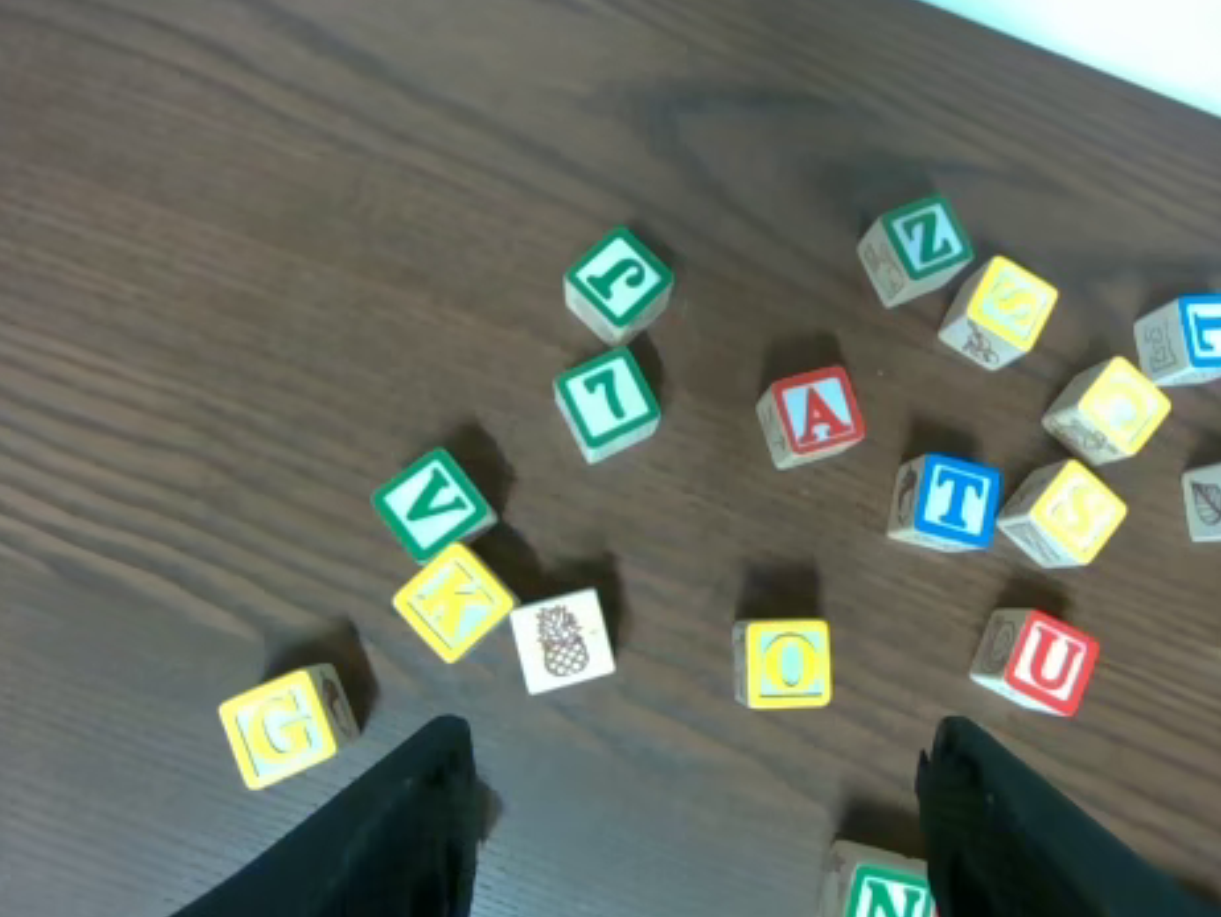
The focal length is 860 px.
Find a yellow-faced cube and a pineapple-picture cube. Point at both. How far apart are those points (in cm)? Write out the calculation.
Yellow-faced cube: pixel (455, 603), depth ≈ 29.2 cm
Pineapple-picture cube: pixel (561, 632), depth ≈ 29.4 cm
Gap across the image ≈ 3.7 cm
Depth gap = 29.4 - 29.2 = 0.2 cm
Total distance = sqrt(gap across the image^2 + depth gap^2) = sqrt(3.7^2 + 0.2^2) = 3.7 cm
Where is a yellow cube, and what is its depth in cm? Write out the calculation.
Pixel: (1106, 413)
Edge pixels: (1072, 450), (1143, 379)
Size in the image = sqrt((1143 - 1072)^2 + (450 - 379)^2) = 100 px
True size ≈ 3.8 cm
Distance = focal length * true size / size in the image = 860 * 3.8 / 100 = 32.7 cm
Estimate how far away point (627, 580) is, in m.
0.330
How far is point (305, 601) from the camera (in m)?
0.314
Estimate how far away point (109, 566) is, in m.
0.308
